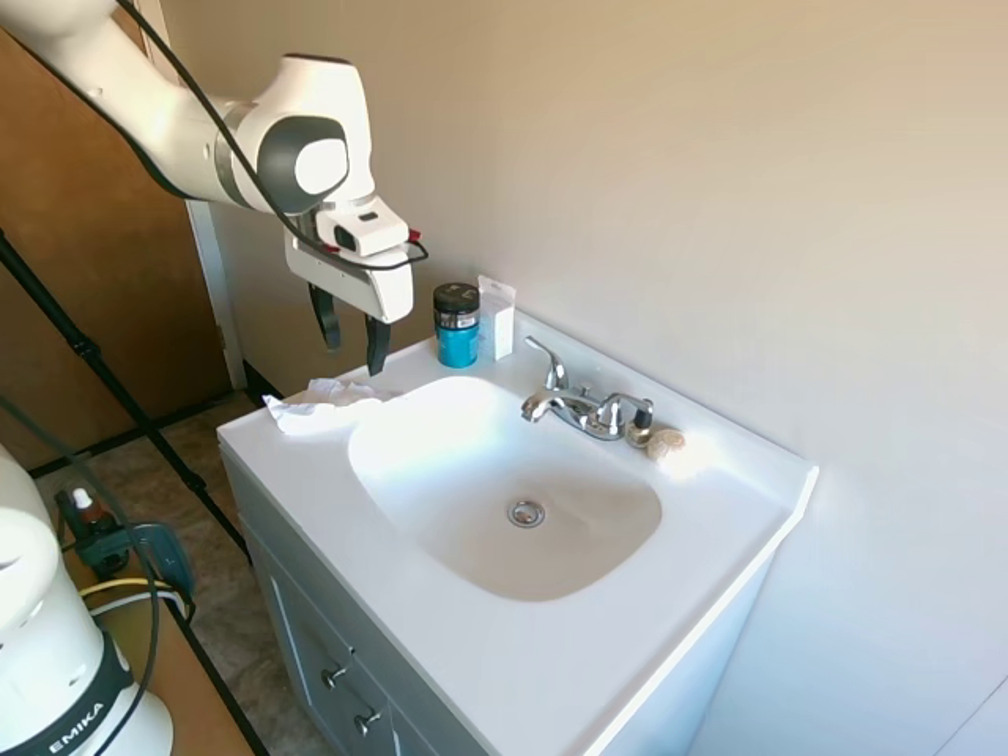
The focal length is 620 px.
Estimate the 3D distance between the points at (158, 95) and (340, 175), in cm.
16.1
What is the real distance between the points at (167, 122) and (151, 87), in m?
0.03
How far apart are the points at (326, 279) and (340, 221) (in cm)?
10.6
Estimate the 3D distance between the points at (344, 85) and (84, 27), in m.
0.24
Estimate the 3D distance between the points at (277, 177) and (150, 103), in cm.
12.4
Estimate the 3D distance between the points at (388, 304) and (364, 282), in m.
0.04
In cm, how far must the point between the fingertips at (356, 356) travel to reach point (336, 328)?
4.7
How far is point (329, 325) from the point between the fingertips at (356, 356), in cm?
5.2
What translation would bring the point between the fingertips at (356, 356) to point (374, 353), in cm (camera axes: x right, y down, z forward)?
3.3, -0.2, -5.4
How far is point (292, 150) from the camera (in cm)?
52.9
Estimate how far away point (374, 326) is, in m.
0.71
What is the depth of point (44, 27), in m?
0.37
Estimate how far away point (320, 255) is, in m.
0.72
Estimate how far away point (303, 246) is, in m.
0.73
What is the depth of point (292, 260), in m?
0.76
